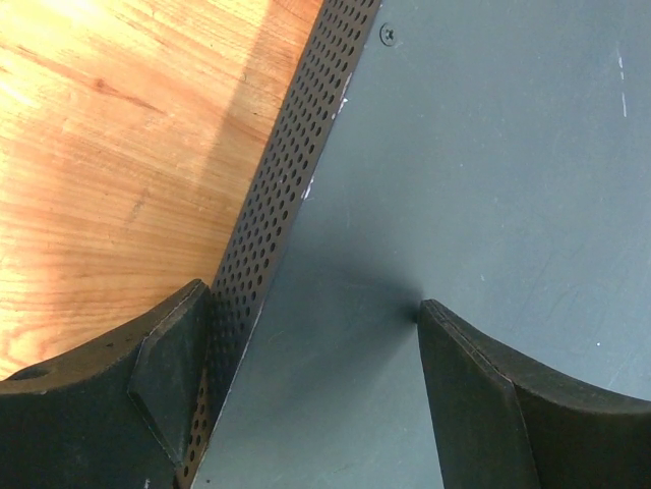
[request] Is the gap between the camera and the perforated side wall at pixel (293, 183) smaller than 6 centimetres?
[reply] no
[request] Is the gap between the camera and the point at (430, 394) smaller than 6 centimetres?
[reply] no
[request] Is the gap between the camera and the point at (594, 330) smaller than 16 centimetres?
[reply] no
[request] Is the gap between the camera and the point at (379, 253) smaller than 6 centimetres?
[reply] no
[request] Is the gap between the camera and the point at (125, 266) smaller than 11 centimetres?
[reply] no
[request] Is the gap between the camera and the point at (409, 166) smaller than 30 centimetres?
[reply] yes
